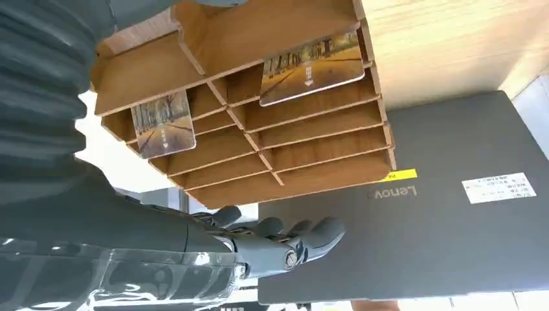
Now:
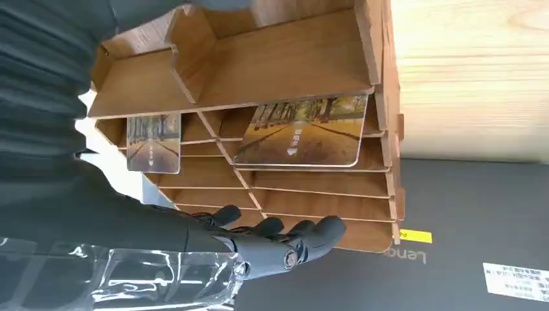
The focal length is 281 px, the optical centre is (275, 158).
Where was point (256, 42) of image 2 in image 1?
[246, 12]
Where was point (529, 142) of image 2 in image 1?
[476, 73]
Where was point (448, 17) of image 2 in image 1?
out of view
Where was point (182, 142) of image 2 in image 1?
[193, 118]
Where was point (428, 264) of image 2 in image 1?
[418, 195]
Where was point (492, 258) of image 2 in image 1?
[469, 176]
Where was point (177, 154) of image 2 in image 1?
[190, 130]
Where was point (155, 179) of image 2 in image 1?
[164, 169]
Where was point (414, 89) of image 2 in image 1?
[377, 42]
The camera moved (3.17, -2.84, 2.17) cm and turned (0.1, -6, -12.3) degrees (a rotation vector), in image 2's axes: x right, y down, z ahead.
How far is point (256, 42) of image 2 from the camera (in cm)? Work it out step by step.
In image 1: (246, 12)
Lens distortion: small
Corrected for the turn = (246, 12) rotated by (-0.1, 6, 12.3) degrees = (307, 13)
Disparity in x = 307 - 256 = 51 px
Pixels from centre = 307 - 275 = 32 px
Depth = (focal length · move right - pixels from centre · move ahead) / disparity = (281 · 3.17 - 32 · 2.17) / 51 = (890.77 - 69.44) / 51 = 821.33 / 51 = 16.1 cm
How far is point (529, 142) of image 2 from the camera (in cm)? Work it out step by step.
In image 1: (476, 73)
Lens distortion: small
Corrected for the turn = (476, 73) rotated by (-0.1, 6, 12.3) degrees = (539, 118)
Disparity in y = 118 - 142 = -24 px
Pixels from centre = 118 - 158 = -40 px
Depth = (focal length · move down - pixels from centre · move ahead) / disparity = (281 · (-2.84) - (-40) · 2.17) / (-24) = (-798.04 - (-86.8)) / (-24) = -711.24 / (-24) = 29.6 cm
